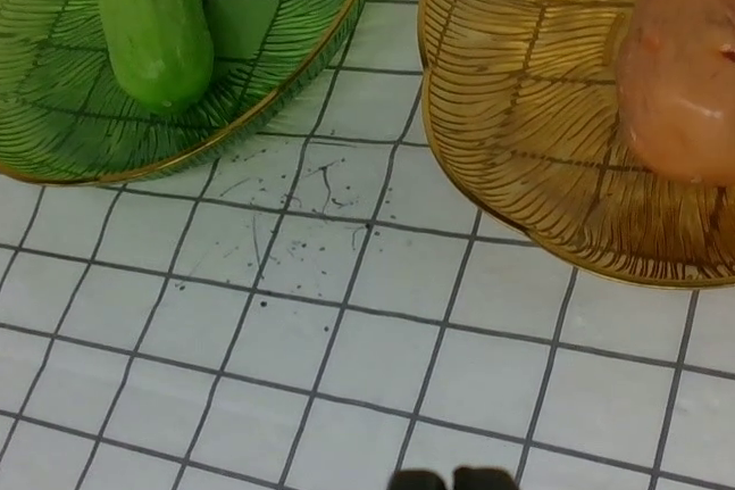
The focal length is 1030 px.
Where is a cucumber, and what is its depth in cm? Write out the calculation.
Pixel: (153, 19)
Endpoints: (104, 31), (202, 6)
Apparent span = sqrt((202 - 104)**2 + (31 - 6)**2) = 101 px
Actual span ~ 5.0 cm
Depth = focal length * actual span / apparent span = 1030 * 5.0 / 101 = 51.0 cm
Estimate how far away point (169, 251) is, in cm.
48.9
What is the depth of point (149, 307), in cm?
47.9
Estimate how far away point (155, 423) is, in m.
0.45
